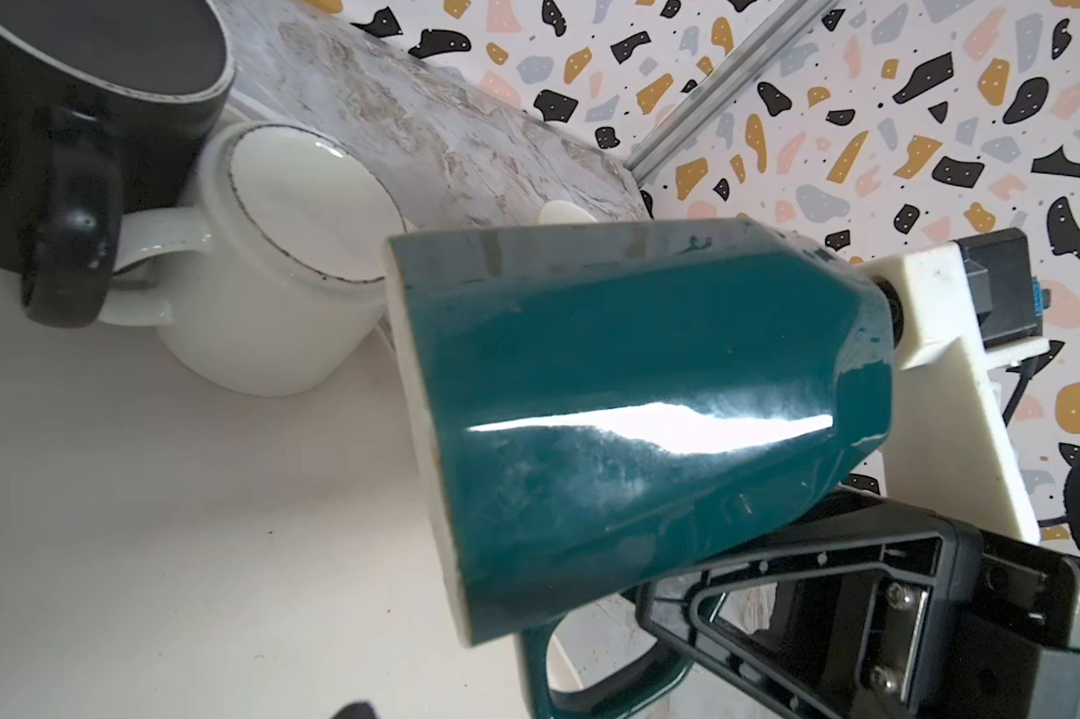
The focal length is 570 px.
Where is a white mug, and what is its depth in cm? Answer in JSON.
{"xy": [278, 298], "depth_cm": 20.5}
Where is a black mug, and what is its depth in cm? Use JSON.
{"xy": [51, 54], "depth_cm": 15.6}
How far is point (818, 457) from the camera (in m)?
0.119
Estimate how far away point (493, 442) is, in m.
0.088
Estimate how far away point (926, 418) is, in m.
0.168
